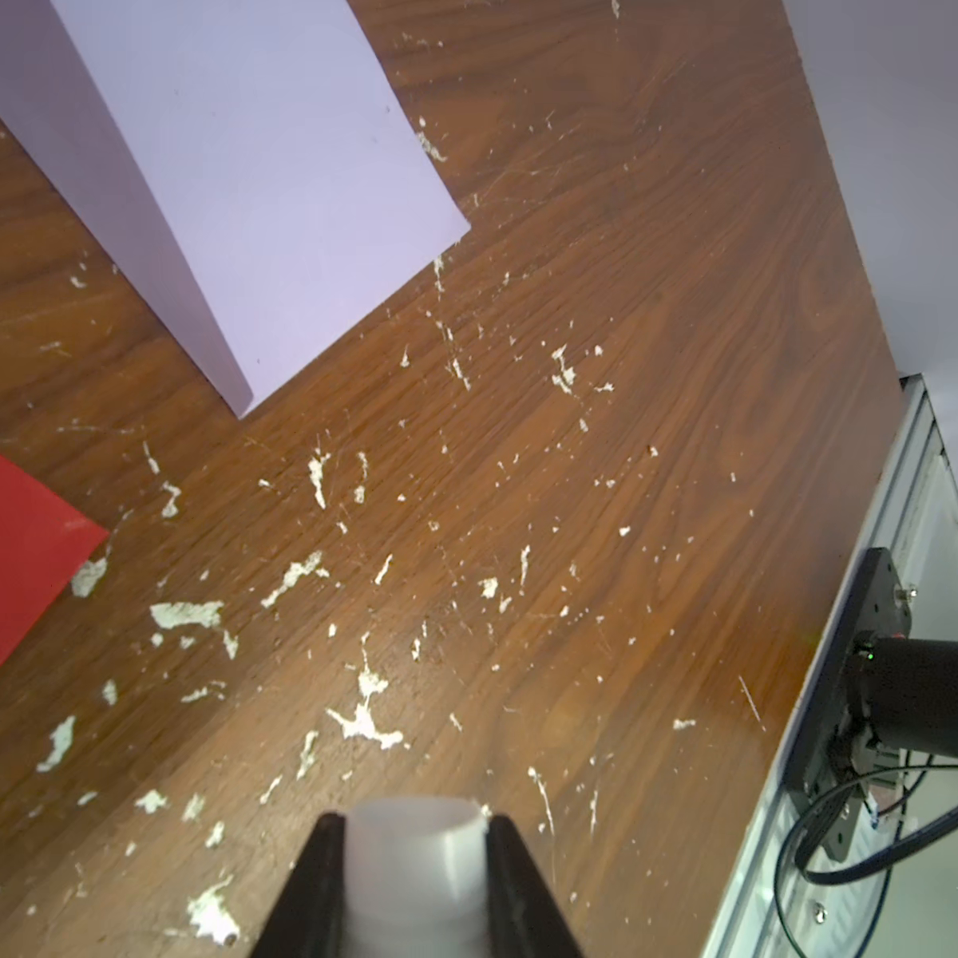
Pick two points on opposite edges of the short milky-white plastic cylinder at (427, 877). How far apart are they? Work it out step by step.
Actual span ≈ 1.9 cm
Endpoints: (344, 877), (486, 877)
Apparent span = 486 - 344 = 142 px
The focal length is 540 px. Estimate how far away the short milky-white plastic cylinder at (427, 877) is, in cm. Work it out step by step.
Depth = focal length × actual span / apparent span = 540 × 1.9 / 142 = 7.2 cm
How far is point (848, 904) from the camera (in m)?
0.322
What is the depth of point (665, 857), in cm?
23.4
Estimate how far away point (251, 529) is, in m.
0.144
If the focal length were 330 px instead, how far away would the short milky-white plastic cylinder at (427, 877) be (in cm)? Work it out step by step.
Depth = focal length × actual span / apparent span = 330 × 1.9 / 142 = 4.4 cm
